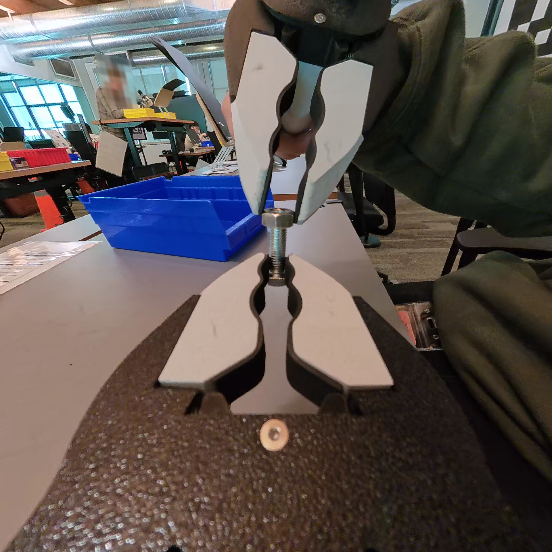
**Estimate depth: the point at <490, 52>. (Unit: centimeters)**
From the viewpoint of this photo, the point at <490, 52> is 16.7 cm away.

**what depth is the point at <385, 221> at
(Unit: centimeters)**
In this image, the depth of the point at <385, 221> is roughly 224.0 cm.

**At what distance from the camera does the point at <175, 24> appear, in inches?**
The estimated depth of the point at <175, 24> from the camera is 175.1 in.

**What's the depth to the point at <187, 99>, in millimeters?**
From the viewpoint of this photo, the point at <187, 99> is 4933 mm away.

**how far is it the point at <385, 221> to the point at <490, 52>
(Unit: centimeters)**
A string stretched from the point at <385, 221> to the point at <490, 52> would measure 229.2 cm.

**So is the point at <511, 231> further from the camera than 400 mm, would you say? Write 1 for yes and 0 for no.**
0

